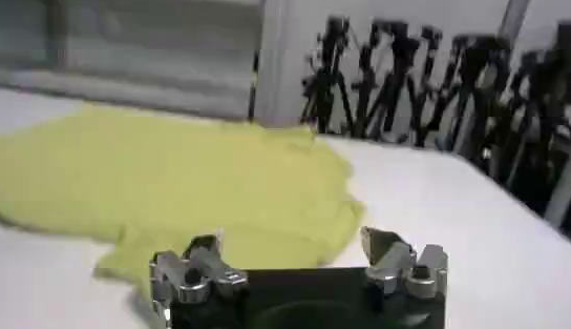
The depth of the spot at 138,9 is 1.45m.
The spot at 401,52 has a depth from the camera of 1.27m.
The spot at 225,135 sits 0.61m from the camera.
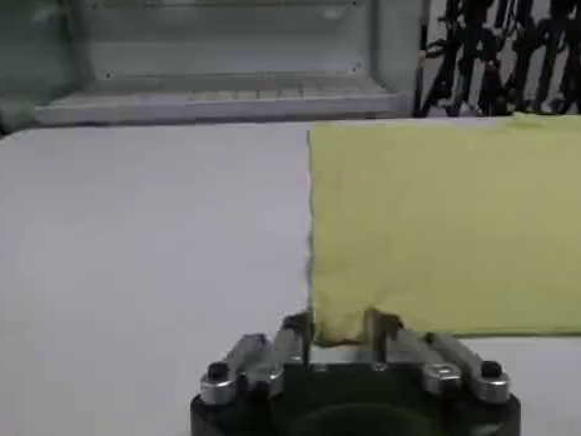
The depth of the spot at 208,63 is 1.33m.
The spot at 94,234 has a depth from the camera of 0.30m.
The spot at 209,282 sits 0.25m from the camera.
